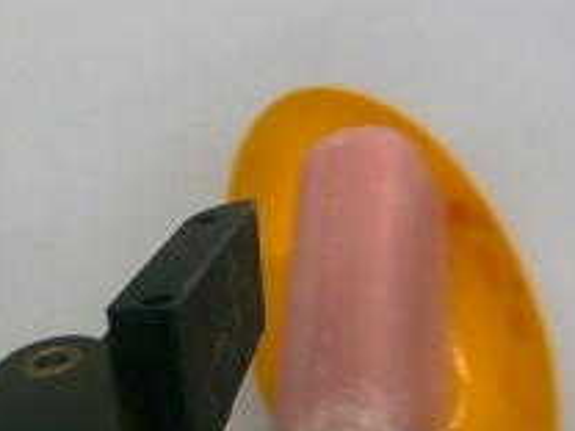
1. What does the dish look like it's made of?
Probably glossy plastic
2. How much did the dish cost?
The photo can't show what the dish cost, so I can't tell.
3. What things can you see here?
I can see a pink rounded cylindrical object in a yellow-orange dish on a pale surface, with a black gripper part beside it.
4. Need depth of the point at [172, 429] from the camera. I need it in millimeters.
80
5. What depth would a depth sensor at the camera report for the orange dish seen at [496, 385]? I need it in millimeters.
154
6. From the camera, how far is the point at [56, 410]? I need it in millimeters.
69
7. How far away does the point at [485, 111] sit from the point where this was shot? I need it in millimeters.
231
